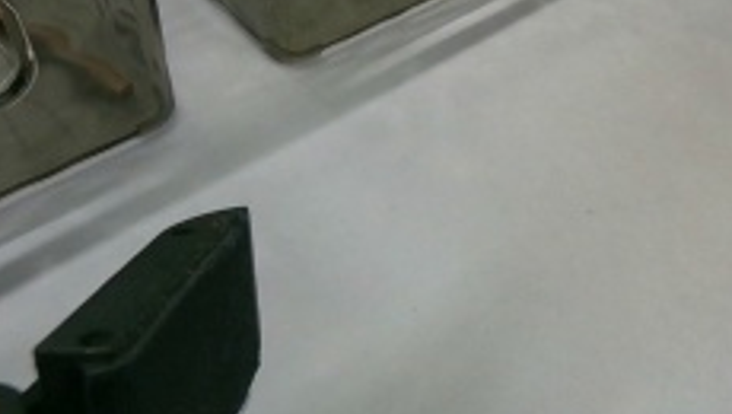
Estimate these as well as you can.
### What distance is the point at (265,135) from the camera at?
Estimated at 0.206 meters.

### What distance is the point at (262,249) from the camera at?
Estimated at 0.183 meters.

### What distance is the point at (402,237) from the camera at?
Estimated at 0.188 meters.

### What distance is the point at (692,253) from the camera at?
Estimated at 0.191 meters.

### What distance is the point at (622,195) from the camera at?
Estimated at 0.202 meters.

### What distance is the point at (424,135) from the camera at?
Estimated at 0.210 meters.

